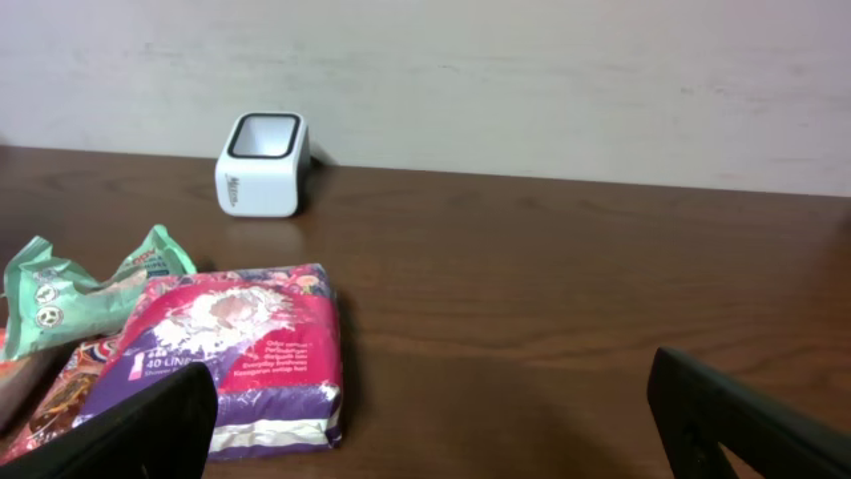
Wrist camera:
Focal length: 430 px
1. Is the mint-green packet located at x=67, y=308 sitting left or right of the fingertips?
left
2. what's the forward distance to the mint-green packet located at x=67, y=308 from the fingertips along the gripper's axis
Report lengths in cm.
16.0 cm
